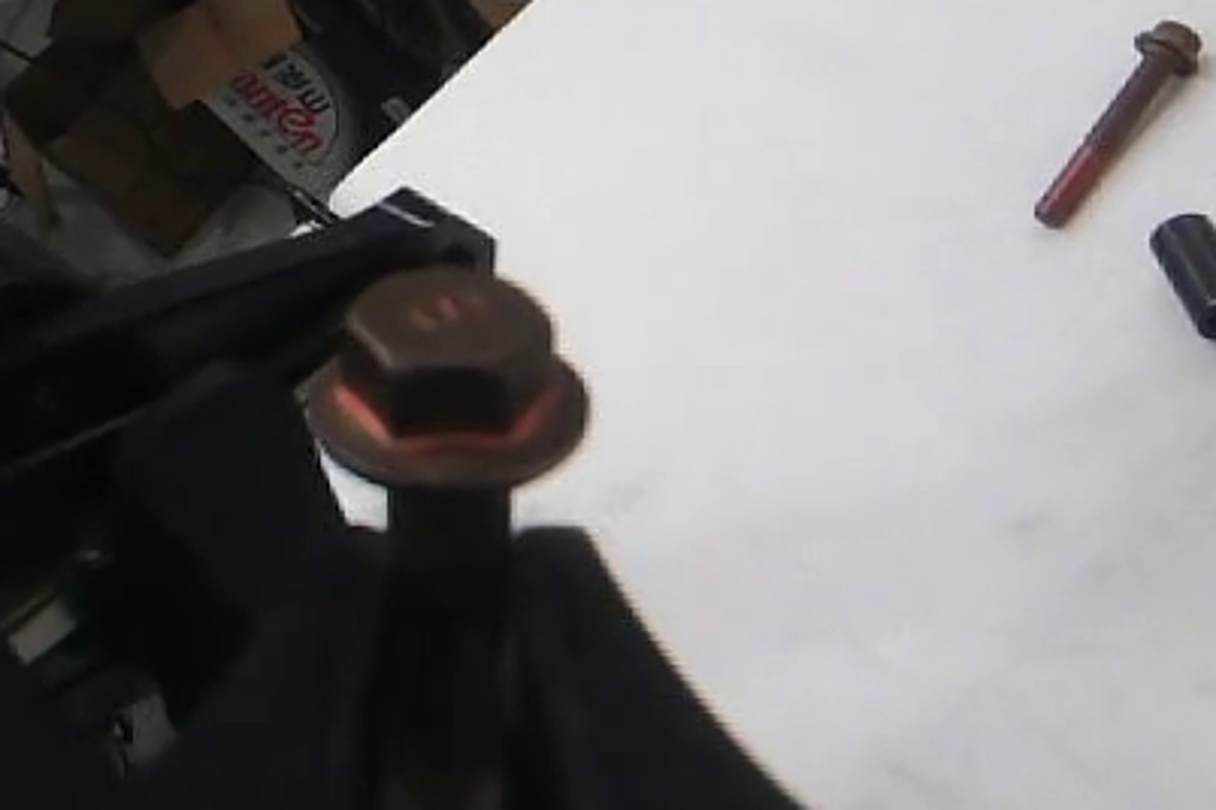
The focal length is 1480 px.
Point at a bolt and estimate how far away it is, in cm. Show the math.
Position in the image: (1169, 49)
Edges: (1035, 209), (1190, 27)
Span in pixels = √((1190 − 1035)² + (209 − 27)²) = 239 px
True span ≈ 7.2 cm
Depth = focal length × true span / span in pixels = 1480 × 7.2 / 239 = 44.6 cm
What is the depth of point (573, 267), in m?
0.589
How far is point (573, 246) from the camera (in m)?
0.597
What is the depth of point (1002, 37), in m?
0.522
